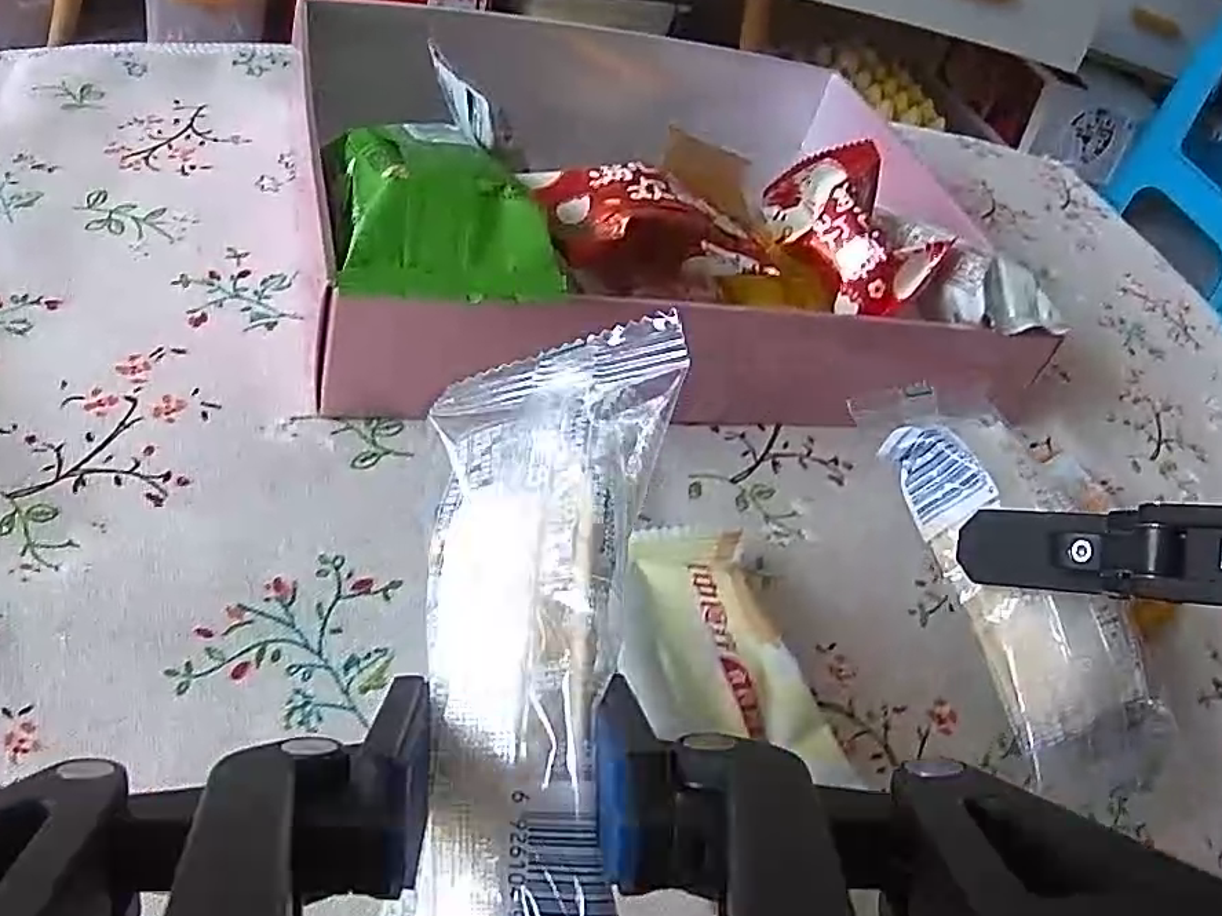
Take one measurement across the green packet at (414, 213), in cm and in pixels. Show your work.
Real span ≈ 5.1 cm
Edges: (341, 212), (545, 216)
Apparent span = √((545 − 341)² + (216 − 212)²) = 204 px
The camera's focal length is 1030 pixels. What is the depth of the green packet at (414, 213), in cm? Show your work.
Distance = focal length × real span / apparent span = 1030 × 5.1 / 204 = 25.8 cm
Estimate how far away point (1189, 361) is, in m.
0.411
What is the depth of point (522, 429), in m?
0.165
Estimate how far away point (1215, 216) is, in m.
1.122
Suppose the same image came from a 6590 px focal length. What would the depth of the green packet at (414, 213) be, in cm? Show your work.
Distance = focal length × real span / apparent span = 6590 × 5.1 / 204 = 164.8 cm
